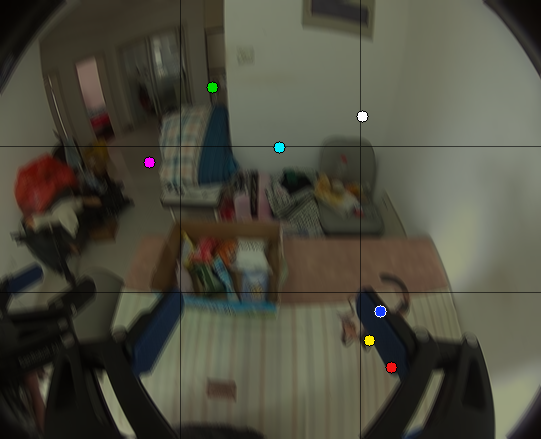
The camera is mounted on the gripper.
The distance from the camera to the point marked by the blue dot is 8.3cm.
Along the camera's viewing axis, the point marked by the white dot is 103.0cm out.
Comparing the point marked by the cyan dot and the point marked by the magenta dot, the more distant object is the point marked by the magenta dot.
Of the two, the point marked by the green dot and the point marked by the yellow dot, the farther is the point marked by the green dot.
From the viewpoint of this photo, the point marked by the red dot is 6.3cm away.
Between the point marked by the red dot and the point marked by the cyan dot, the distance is 133.6cm.
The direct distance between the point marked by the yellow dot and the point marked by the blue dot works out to 54.5cm.
